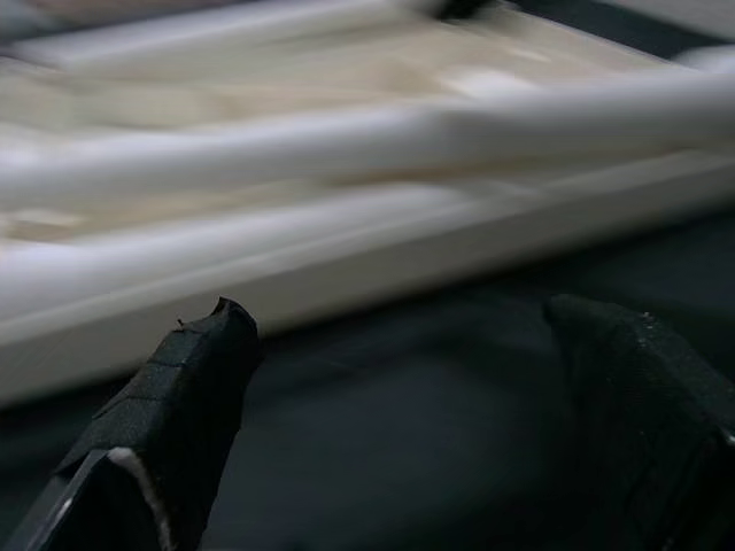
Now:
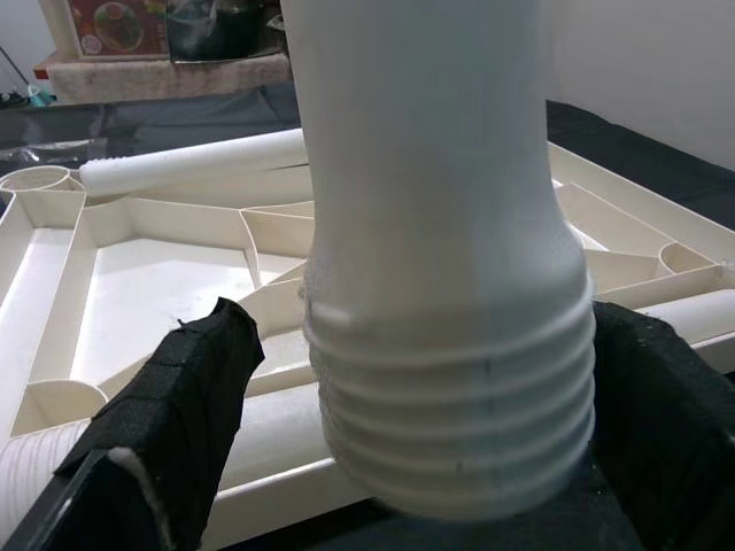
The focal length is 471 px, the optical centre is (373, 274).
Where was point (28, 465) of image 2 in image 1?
out of view
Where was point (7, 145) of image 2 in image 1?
out of view
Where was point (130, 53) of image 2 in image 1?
out of view
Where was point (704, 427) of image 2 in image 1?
on the gripper
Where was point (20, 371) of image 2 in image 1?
out of view
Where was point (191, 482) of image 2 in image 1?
on the gripper
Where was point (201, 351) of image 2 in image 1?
on the gripper
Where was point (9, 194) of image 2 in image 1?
out of view
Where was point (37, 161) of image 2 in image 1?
out of view
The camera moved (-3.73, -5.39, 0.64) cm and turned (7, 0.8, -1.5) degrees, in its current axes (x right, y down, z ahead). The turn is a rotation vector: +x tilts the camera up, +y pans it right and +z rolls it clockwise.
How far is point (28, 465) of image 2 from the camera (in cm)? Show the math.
Same point in image 1: out of view, so can't triangulate
Depth ≈ 14.6 cm
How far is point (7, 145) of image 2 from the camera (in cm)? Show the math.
Same point in image 1: out of view, so can't triangulate
Depth ≈ 52.3 cm
